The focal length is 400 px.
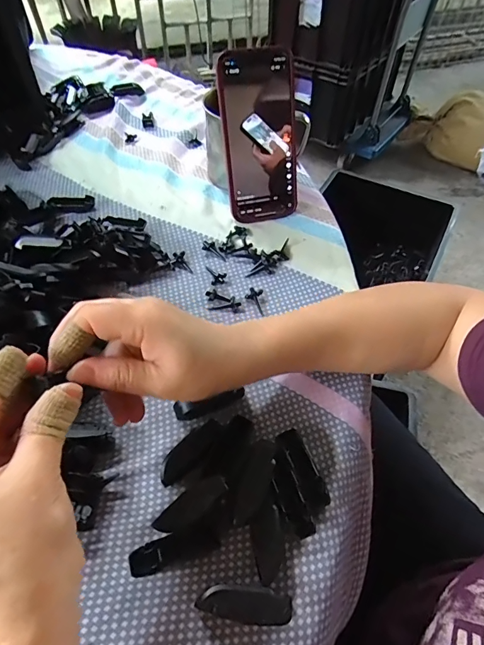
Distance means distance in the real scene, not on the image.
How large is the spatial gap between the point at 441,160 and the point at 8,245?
2228mm

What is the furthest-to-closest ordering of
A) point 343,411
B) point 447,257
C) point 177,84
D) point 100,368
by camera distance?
point 447,257
point 177,84
point 343,411
point 100,368

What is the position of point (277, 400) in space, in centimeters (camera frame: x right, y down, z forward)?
(2.9, 6.3, 32.3)

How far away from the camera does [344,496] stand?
28.2 cm

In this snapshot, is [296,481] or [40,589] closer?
[40,589]

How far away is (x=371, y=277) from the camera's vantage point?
1.367m

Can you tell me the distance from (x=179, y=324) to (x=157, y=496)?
0.129 m

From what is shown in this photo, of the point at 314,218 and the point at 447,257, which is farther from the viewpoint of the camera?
the point at 447,257

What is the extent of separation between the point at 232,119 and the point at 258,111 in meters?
0.029

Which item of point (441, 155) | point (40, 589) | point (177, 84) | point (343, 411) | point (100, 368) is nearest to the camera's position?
point (40, 589)

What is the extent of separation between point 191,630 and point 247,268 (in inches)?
11.67

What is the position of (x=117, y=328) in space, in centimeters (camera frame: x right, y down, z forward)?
(-7.1, 0.3, 22.8)

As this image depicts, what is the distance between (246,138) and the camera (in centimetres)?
41.3

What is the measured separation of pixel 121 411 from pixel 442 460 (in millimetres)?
1121

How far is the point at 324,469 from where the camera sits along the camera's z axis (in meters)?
0.291

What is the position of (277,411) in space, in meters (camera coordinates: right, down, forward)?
(0.028, 0.071, 0.318)

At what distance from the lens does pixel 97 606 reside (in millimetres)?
240

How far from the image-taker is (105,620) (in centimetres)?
23.6

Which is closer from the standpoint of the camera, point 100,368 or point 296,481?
point 100,368

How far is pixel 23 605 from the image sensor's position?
16.4cm

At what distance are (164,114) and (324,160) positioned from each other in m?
1.533

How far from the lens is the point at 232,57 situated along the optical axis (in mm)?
380

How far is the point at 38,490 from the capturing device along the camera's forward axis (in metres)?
0.183
